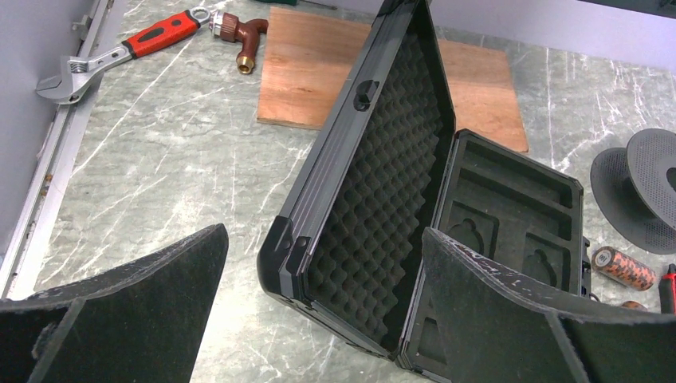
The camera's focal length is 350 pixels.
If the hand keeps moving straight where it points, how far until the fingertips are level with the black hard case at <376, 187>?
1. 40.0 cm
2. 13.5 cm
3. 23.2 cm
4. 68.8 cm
2
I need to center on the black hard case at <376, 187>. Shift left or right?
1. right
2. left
1
